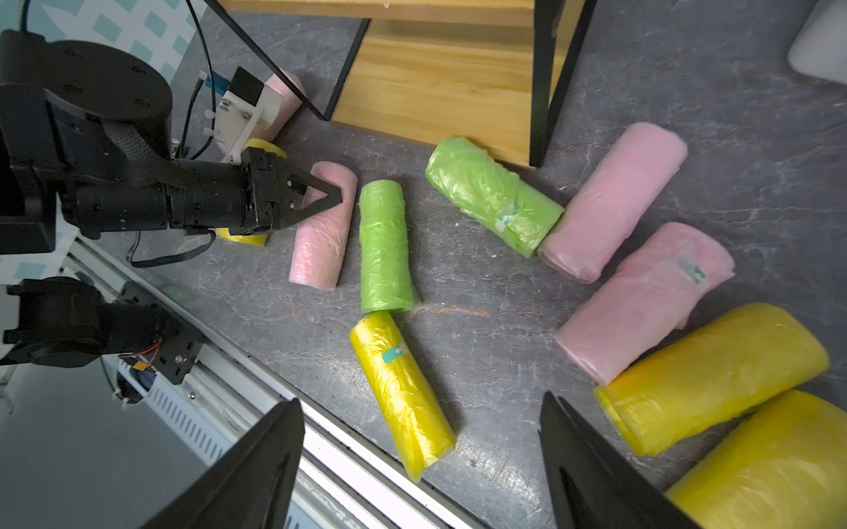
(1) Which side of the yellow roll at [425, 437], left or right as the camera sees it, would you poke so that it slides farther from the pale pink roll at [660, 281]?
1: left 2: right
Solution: 2
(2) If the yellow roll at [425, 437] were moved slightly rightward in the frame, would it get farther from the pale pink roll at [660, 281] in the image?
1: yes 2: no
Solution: 2
